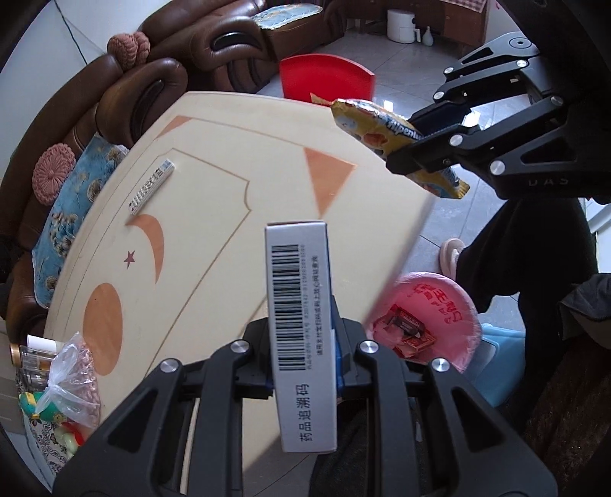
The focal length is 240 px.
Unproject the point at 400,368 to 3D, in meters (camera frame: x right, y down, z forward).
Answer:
(0.032, 0.041, 0.066)

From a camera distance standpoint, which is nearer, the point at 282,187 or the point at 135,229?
the point at 282,187

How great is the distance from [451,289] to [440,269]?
0.29m

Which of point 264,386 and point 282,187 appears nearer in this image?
point 264,386

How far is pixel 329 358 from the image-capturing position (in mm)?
65

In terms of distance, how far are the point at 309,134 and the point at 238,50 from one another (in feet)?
3.67

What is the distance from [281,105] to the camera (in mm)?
431

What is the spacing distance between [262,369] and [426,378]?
57 millimetres

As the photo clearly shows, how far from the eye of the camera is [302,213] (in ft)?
1.05

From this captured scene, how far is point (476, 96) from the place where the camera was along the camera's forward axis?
0.288 ft

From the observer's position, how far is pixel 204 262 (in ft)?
1.07

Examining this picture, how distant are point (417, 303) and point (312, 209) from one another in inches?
16.64

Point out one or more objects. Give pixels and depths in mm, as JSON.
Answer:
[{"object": "white-and-blue medicine box", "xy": [300, 306], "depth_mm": 68}]

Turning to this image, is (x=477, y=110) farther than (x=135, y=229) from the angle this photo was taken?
Yes

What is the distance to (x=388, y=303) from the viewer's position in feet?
1.64

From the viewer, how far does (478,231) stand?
0.69 meters

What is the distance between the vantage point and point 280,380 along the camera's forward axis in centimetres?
6.4

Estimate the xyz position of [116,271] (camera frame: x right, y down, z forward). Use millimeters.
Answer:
(-392, 52, 367)
